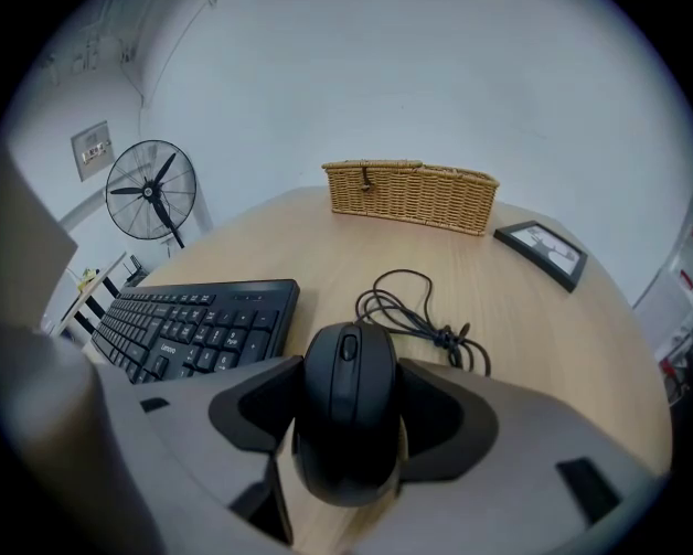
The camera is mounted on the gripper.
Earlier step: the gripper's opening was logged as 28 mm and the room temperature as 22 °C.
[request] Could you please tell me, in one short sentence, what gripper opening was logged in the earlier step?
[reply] The gripper opening was logged as 28 mm.
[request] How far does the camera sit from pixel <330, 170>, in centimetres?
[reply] 28.2 centimetres
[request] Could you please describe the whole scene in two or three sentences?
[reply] A gripper is around a black computer mouse with a bundled cable on a light wooden table. A black keyboard, a woven basket and a dark picture frame are also on the table. A black fan stands in the background near a white wall.
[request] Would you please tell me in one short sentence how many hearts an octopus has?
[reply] An octopus has three hearts.
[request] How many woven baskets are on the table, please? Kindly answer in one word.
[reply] One
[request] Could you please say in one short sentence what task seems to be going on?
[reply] The gripper seems to be picking up or placing a computer mouse on the table.
